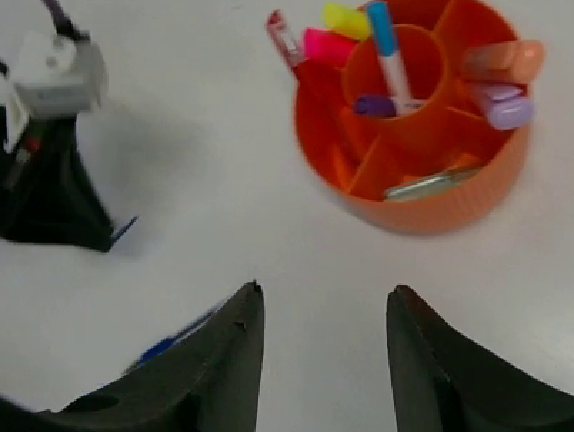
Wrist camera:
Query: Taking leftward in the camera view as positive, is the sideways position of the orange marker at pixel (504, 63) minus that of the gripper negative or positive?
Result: negative
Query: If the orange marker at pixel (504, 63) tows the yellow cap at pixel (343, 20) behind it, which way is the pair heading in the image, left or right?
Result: right
